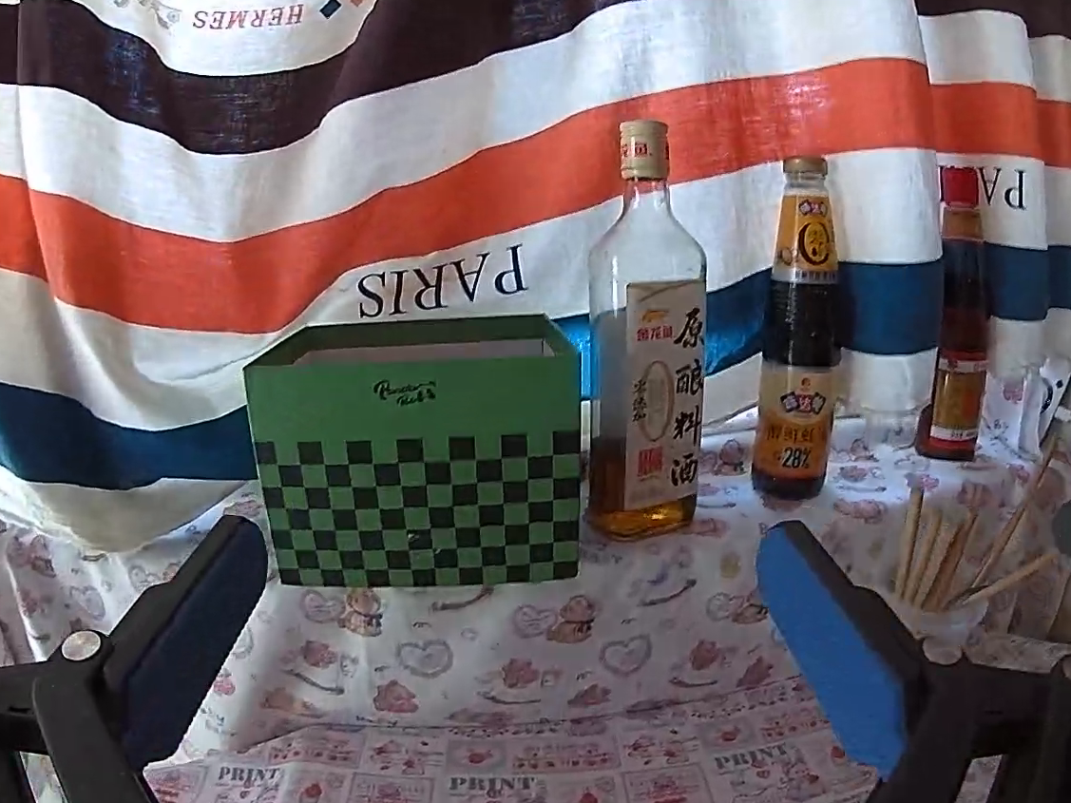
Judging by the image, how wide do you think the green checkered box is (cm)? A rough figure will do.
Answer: 17cm
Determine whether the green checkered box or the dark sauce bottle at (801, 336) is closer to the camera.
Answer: the green checkered box
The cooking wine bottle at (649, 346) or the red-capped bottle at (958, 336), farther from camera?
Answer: the red-capped bottle
